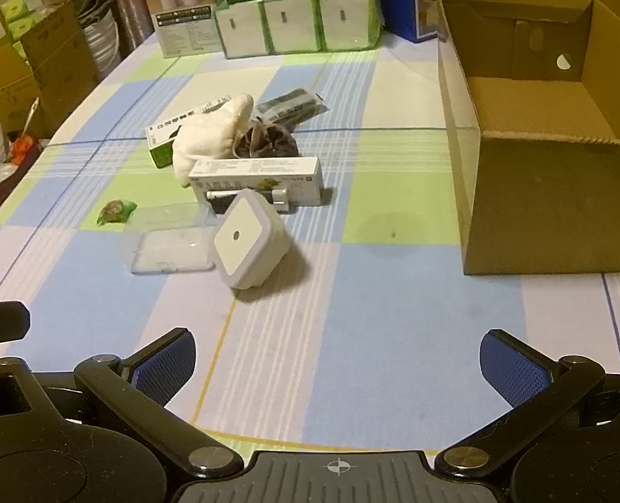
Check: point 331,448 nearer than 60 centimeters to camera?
Yes.
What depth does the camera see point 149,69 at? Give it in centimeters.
I'd estimate 69.9 centimeters.
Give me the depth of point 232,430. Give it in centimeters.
About 27.1 centimeters from the camera.
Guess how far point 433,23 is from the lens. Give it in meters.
0.596 meters, roughly.
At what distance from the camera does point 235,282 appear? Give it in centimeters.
Point 235,282 sits about 32.8 centimeters away.
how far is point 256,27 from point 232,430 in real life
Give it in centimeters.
Close to 58.1 centimeters.
